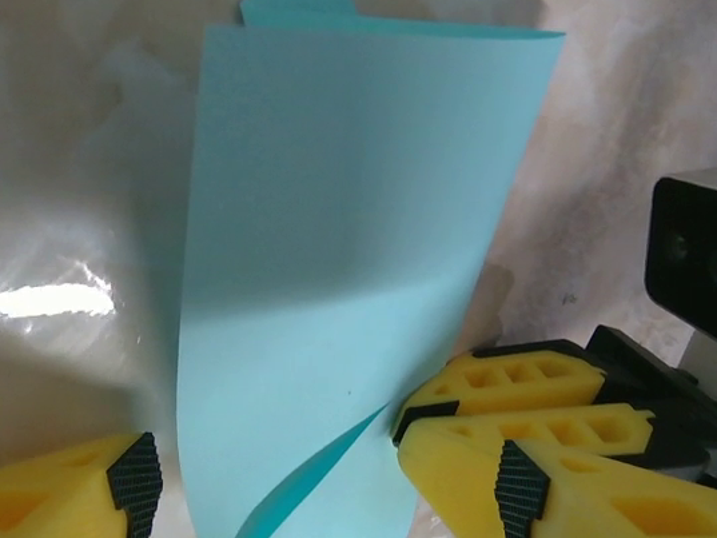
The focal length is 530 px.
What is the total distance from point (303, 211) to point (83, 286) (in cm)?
3.9

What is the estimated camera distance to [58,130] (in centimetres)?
6.3

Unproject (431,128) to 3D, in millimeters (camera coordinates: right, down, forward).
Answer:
(14, -27, 103)

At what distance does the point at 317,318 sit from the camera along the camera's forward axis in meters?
0.110

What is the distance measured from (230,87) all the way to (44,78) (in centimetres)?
2.5

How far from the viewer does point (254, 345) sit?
10.3cm

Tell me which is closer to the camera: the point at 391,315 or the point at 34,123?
the point at 34,123

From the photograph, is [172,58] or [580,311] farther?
[580,311]

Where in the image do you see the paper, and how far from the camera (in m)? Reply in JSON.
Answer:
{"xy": [334, 279], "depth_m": 0.107}

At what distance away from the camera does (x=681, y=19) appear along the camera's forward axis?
169 mm

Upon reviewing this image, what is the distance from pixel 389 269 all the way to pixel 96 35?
7.2 cm

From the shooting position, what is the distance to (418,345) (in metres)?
0.141

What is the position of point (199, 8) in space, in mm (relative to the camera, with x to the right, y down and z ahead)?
(-21, -35, 69)

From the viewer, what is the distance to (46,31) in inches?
2.28

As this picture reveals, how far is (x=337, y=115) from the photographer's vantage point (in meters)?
0.088

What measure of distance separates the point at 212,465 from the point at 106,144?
0.245ft

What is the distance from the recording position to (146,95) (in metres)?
0.069

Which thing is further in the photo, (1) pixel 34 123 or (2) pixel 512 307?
(2) pixel 512 307
